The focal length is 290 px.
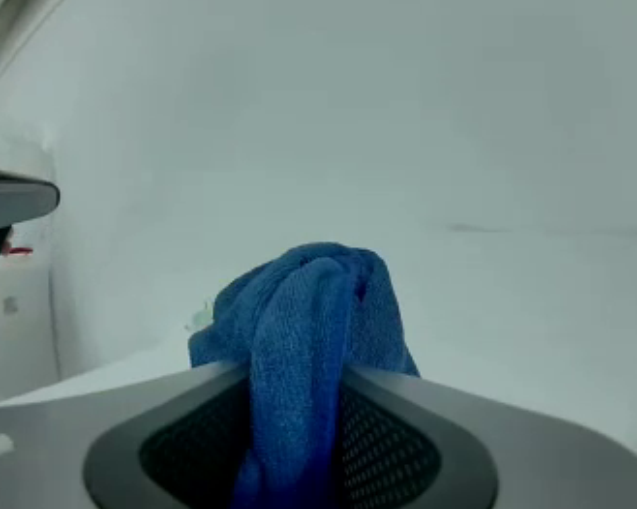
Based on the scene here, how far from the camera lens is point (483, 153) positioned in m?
0.357

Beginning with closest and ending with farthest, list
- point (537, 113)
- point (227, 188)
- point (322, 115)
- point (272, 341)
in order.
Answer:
point (272, 341), point (537, 113), point (322, 115), point (227, 188)

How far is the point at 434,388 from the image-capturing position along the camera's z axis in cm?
8.1

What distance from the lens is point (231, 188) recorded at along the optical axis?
513mm

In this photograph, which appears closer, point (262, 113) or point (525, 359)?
point (525, 359)

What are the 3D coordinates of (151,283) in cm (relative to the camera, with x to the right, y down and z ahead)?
(-37.7, 7.3, 60.8)

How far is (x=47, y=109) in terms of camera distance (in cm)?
87.3

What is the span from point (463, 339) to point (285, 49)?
561mm

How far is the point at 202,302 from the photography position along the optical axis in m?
0.551

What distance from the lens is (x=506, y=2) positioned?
0.310 metres

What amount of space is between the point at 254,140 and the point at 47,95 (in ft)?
4.156

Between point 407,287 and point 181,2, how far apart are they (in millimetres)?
853

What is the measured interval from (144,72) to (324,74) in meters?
0.529

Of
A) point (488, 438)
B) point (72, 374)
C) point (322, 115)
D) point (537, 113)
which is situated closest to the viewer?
point (488, 438)

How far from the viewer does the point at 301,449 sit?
8.4 centimetres

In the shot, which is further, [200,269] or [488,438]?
[200,269]

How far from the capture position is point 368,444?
7.9 centimetres

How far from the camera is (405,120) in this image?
0.392 metres

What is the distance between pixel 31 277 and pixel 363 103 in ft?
3.883

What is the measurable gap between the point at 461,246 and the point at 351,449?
35.2 cm

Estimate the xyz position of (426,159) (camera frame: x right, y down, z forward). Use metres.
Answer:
(0.154, -0.131, 0.386)

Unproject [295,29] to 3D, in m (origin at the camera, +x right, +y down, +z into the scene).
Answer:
(-0.039, -0.410, 0.442)

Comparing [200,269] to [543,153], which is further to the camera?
[200,269]
